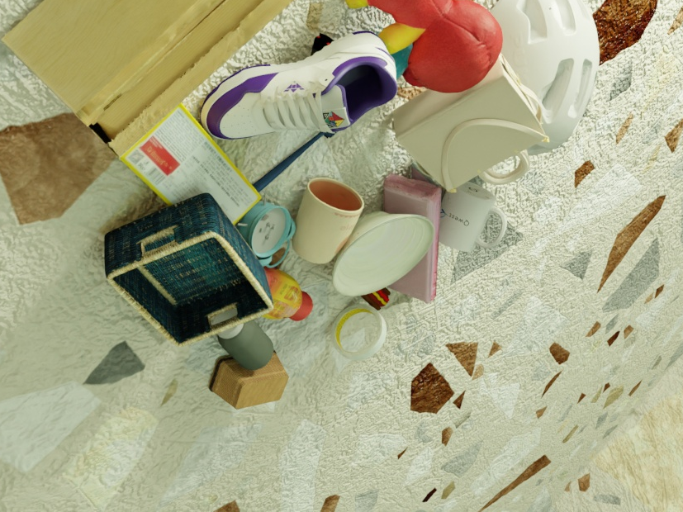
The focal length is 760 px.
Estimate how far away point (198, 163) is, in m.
0.890
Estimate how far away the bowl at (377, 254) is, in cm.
115.0
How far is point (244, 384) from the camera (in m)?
1.139
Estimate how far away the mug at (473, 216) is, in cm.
127.9
